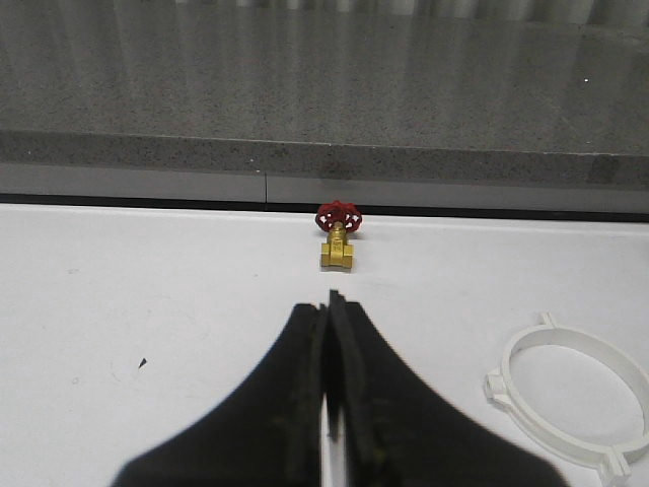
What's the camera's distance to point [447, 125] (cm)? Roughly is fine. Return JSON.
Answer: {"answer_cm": 60}
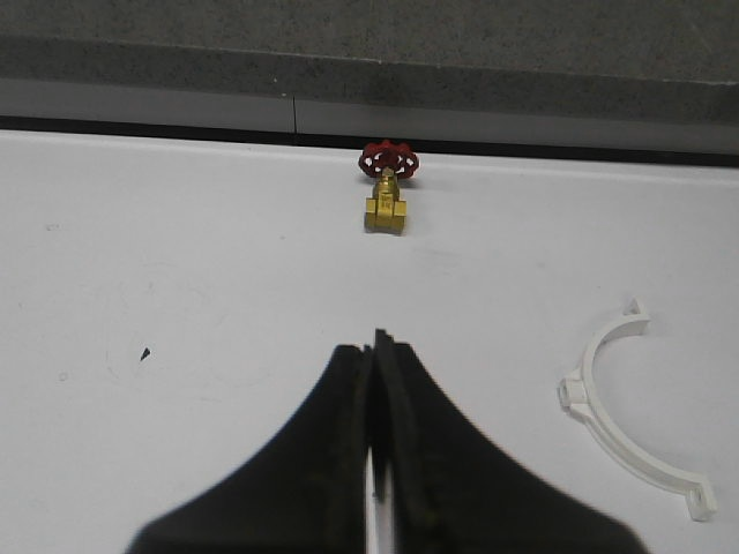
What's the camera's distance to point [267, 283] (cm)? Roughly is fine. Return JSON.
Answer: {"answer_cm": 44}
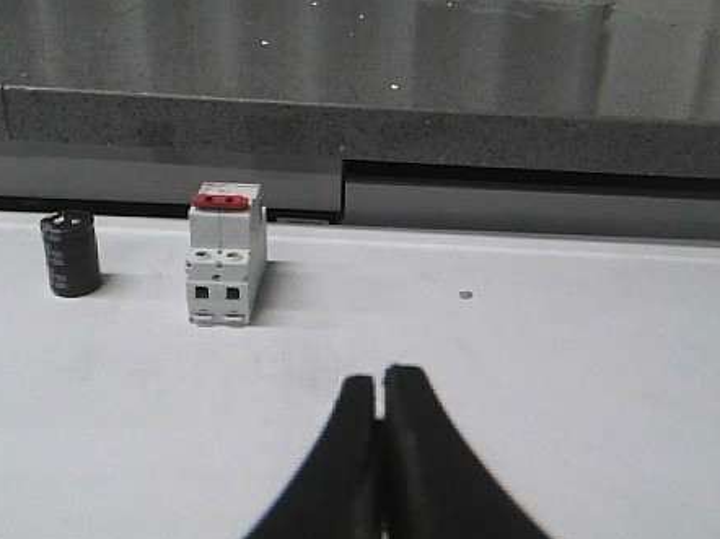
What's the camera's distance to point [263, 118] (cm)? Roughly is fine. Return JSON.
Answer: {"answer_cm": 54}
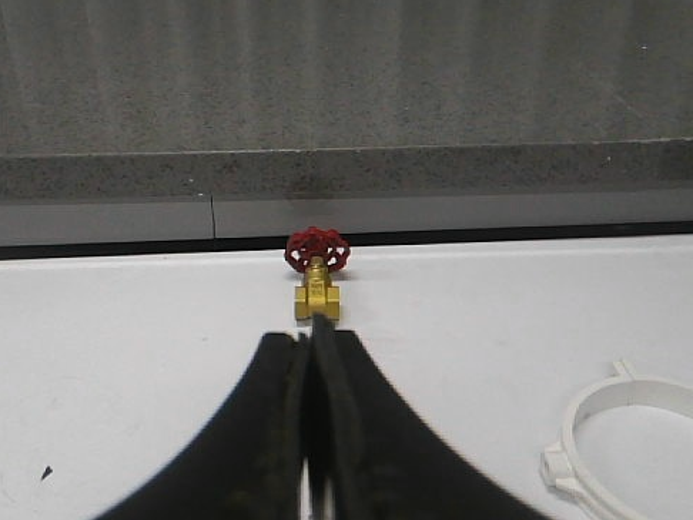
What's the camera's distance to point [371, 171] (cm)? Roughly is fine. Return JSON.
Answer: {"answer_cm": 57}
